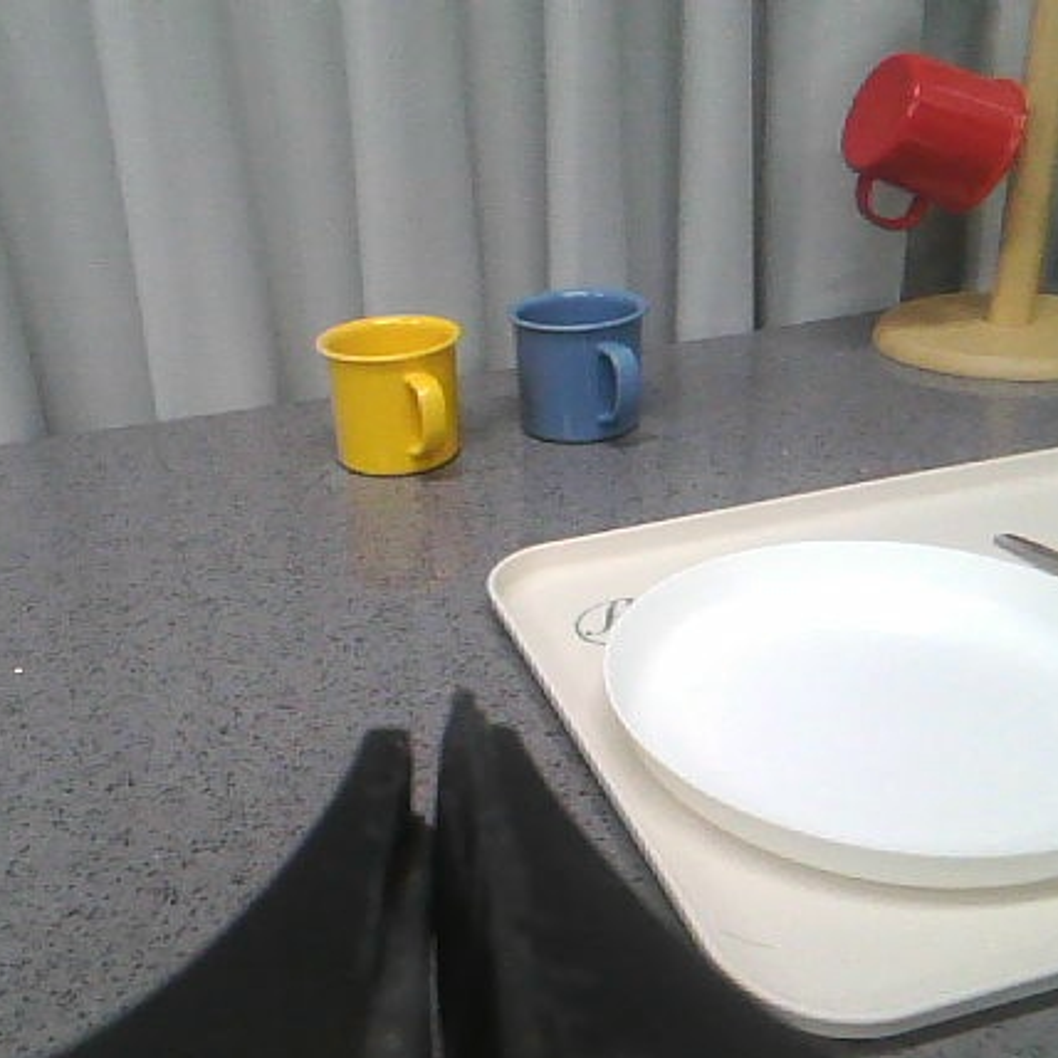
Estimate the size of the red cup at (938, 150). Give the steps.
Actual span: about 8.9 cm
Edges: (847, 125), (1006, 170)
Apparent span = sqrt((1006 - 847)^2 + (170 - 125)^2) = 165 px
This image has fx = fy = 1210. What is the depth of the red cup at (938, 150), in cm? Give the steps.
Depth = focal length * actual span / apparent span = 1210 * 8.9 / 165 = 65.3 cm
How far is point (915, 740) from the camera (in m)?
0.393
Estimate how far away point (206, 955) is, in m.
0.077
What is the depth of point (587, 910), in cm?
8.4
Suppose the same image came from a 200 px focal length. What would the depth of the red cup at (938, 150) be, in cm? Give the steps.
Depth = focal length * actual span / apparent span = 200 * 8.9 / 165 = 10.8 cm
